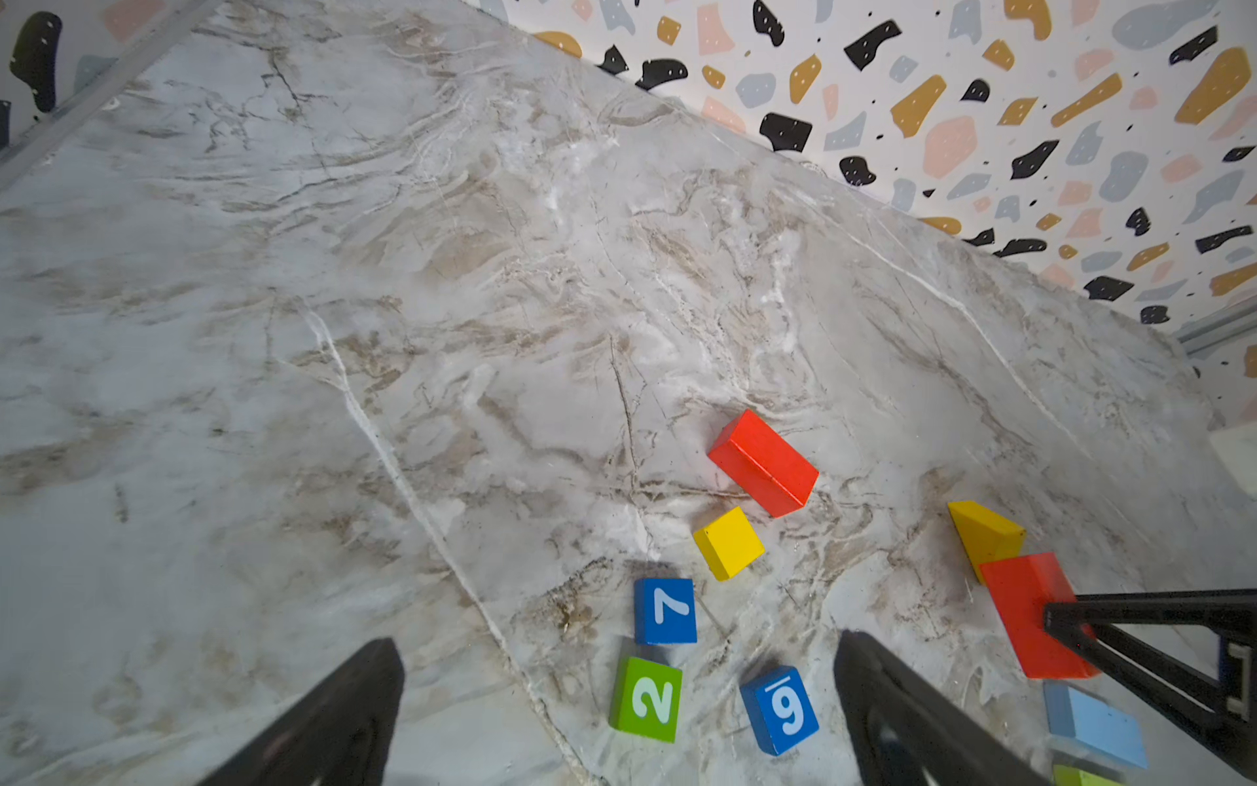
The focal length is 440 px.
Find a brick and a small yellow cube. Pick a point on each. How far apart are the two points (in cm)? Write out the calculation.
Brick: at (753, 454), depth ≈ 27.4 cm
Small yellow cube: at (730, 547), depth ≈ 26.0 cm
Difference in the image plane ≈ 5.2 cm
Depth difference = 27.4 − 26.0 = 1.4 cm
Distance = √(difference in the image plane² + depth difference²) = √(5.2² + 1.4²) = 5.4 cm
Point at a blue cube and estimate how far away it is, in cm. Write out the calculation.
Position in the image: (774, 697)
Opposite edges: (751, 722), (808, 700)
Apparent size = √((808 − 751)² + (722 − 700)²) = 61 px
True size ≈ 3.3 cm
Depth = focal length × true size ÷ apparent size = 440 × 3.3 ÷ 61 = 23.8 cm
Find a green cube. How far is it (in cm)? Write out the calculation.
Position in the image: (648, 686)
Opposite edges: (614, 693), (679, 705)
Apparent size = √((679 − 614)² + (705 − 693)²) = 66 px
True size ≈ 3.3 cm
Depth = focal length × true size ÷ apparent size = 440 × 3.3 ÷ 66 = 22.0 cm
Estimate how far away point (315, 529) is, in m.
0.21
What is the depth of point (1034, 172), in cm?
49.6
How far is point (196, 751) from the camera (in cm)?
17.2
